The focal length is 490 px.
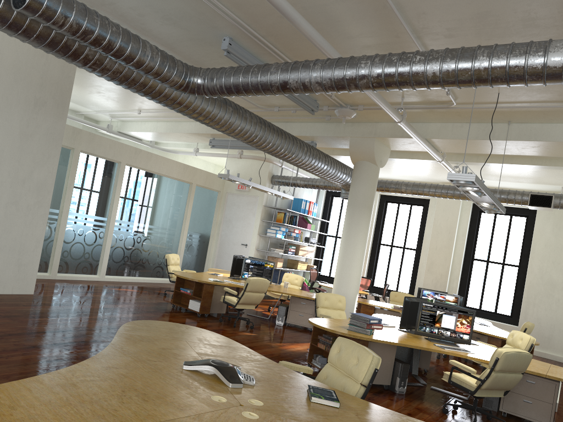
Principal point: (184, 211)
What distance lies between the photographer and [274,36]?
255 inches

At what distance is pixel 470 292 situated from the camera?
2049cm

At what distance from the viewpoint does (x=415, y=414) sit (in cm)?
592

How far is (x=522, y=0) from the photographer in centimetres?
464

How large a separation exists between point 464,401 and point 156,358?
560 centimetres

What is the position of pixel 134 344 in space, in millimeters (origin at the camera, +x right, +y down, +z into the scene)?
(-396, 1080, 3933)

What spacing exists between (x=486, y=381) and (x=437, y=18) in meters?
4.20

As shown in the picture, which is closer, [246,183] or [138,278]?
[246,183]

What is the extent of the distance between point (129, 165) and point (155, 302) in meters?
3.83

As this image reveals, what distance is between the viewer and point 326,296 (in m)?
8.71

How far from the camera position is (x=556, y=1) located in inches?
179

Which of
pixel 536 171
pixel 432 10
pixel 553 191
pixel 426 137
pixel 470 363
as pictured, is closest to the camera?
pixel 432 10

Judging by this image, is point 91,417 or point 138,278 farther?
point 138,278

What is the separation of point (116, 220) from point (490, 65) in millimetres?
9627

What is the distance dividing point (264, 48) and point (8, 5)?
368 centimetres

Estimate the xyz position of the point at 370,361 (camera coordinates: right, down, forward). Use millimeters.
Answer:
(1517, 1226, 3960)

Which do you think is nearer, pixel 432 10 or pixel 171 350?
pixel 171 350

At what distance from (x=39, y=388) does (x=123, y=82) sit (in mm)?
4179

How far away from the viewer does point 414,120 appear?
29.6 ft

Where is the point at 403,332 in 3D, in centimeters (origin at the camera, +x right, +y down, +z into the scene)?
(339, 187, 753)

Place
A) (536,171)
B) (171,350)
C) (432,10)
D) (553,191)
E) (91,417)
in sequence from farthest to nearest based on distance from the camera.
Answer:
1. (553,191)
2. (536,171)
3. (432,10)
4. (171,350)
5. (91,417)

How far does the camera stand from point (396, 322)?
8618mm

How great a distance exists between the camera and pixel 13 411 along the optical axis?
2.32 m
